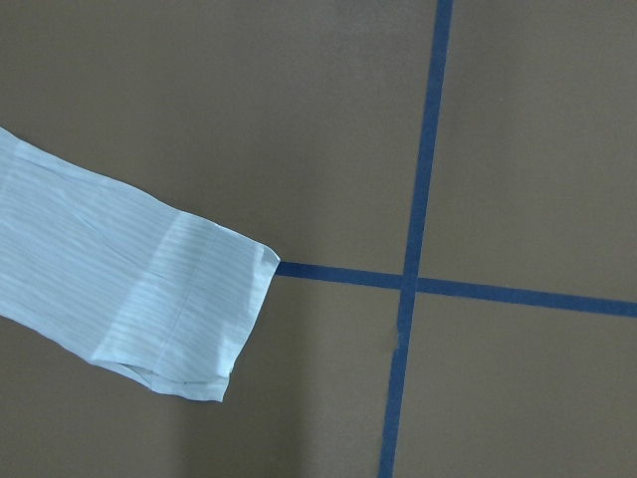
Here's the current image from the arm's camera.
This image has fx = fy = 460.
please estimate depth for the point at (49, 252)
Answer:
320mm
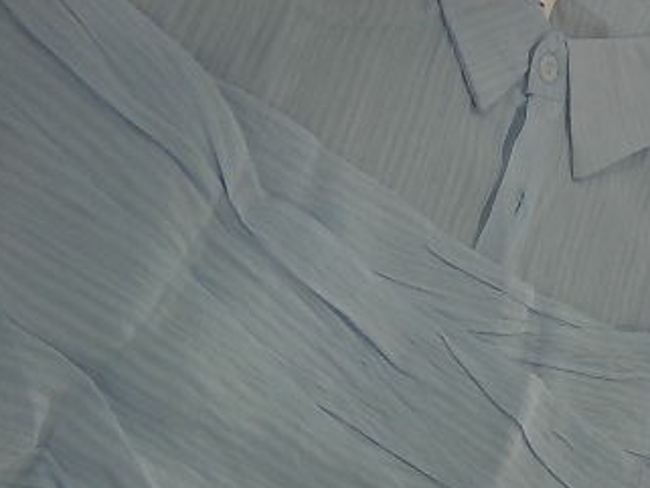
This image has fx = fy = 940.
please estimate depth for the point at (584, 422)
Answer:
424mm
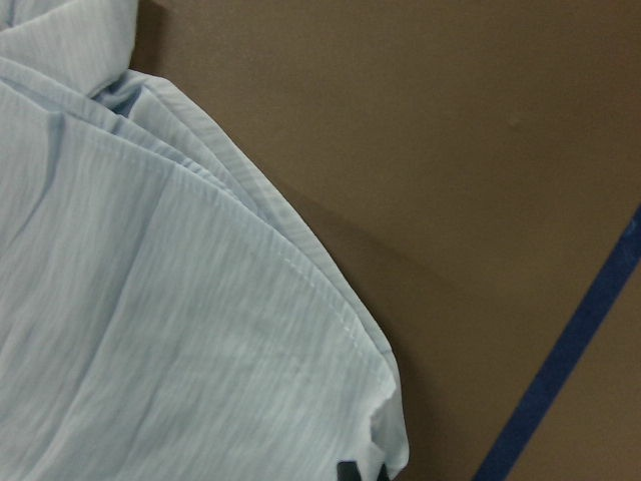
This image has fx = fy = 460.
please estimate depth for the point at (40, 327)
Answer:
206mm
